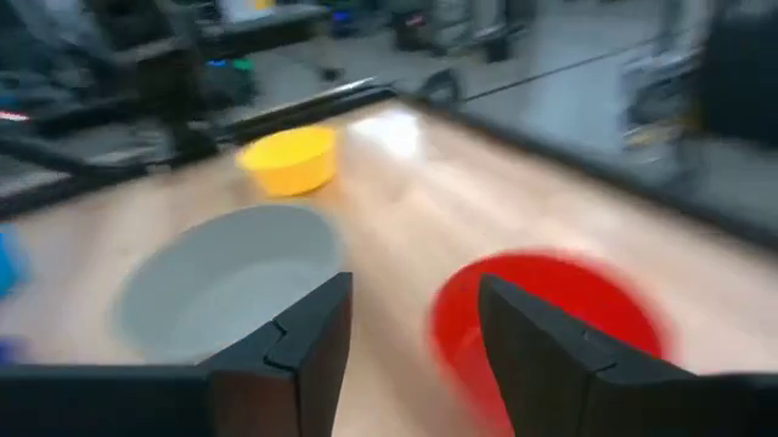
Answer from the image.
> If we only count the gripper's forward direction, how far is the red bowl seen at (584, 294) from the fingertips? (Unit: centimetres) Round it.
12 centimetres.
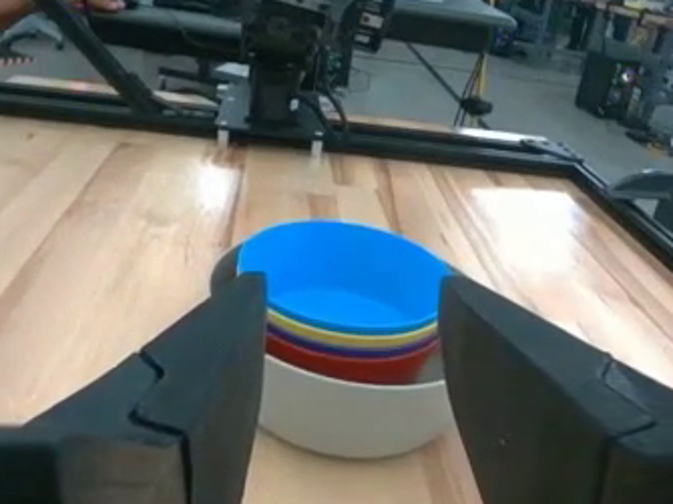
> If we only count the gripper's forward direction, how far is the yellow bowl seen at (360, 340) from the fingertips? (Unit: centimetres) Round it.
17 centimetres.
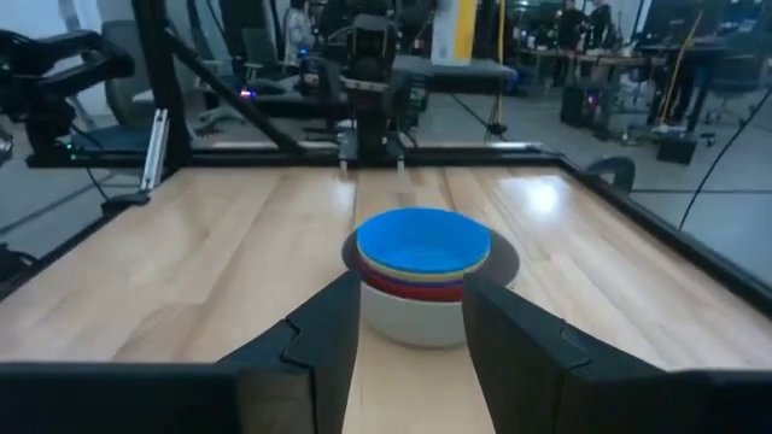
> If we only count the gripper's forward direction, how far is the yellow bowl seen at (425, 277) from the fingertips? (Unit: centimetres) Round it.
18 centimetres.
